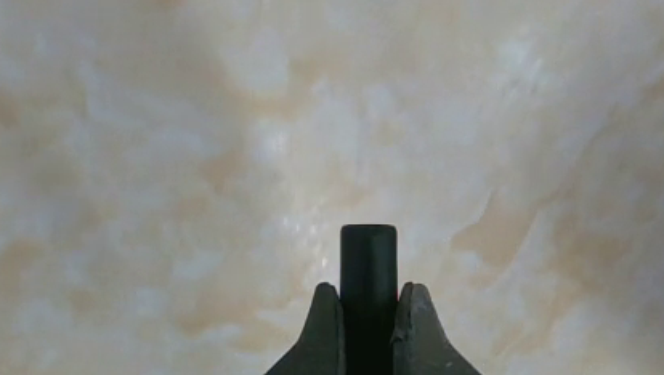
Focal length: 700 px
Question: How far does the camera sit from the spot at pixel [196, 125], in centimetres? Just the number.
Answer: 28.3

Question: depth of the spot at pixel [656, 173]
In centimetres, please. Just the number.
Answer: 31.8

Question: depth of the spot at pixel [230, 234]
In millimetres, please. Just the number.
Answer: 290

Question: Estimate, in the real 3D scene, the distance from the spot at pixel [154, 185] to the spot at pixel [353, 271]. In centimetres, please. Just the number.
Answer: 17.2

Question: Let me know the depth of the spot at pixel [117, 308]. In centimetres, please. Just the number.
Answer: 28.6

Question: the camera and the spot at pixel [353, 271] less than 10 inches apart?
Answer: Yes.

